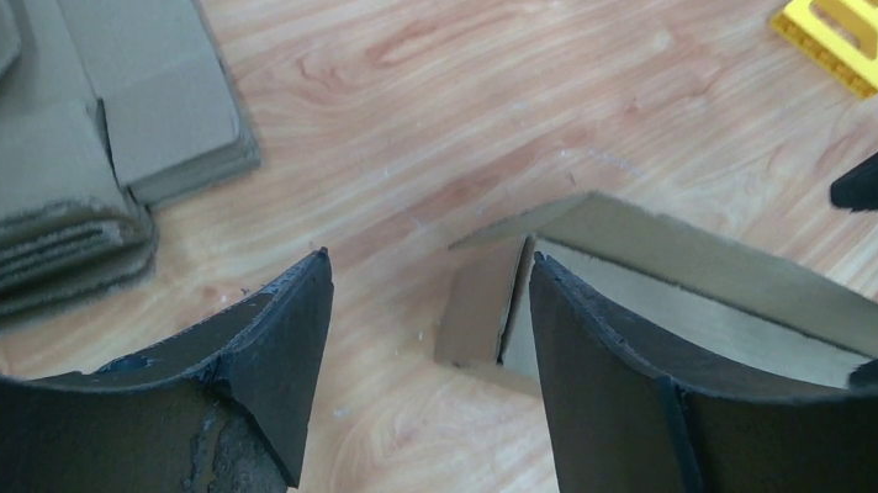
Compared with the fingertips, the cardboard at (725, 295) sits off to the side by 11 centimetres right.
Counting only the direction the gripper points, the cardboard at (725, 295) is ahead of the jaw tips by 2 centimetres.
